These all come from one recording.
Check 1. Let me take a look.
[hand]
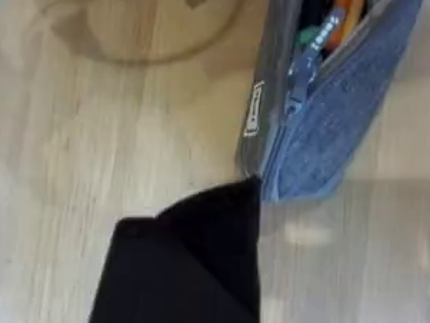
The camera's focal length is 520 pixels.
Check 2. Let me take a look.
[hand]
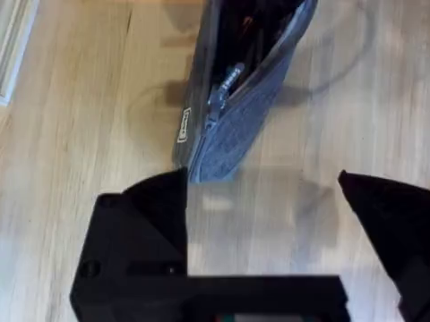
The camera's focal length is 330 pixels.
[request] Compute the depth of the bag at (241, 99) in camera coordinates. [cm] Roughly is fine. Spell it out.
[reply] Thirty centimetres
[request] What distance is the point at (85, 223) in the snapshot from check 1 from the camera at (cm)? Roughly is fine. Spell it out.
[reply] Forty-one centimetres
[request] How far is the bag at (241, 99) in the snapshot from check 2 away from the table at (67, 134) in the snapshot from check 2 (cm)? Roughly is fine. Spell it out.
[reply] Twenty-three centimetres
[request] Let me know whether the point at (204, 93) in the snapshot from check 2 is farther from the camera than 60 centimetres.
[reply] No
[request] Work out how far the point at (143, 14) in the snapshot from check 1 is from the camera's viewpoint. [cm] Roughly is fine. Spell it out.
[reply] Forty-three centimetres
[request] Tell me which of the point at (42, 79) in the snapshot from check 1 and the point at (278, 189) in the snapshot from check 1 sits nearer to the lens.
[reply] The point at (278, 189) in the snapshot from check 1
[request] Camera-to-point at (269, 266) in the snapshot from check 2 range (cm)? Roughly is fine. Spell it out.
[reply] Thirty-seven centimetres
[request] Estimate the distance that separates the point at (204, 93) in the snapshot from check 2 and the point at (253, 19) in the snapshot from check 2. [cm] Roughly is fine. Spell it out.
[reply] Nine centimetres
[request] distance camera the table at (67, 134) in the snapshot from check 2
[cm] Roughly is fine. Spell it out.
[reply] Forty centimetres
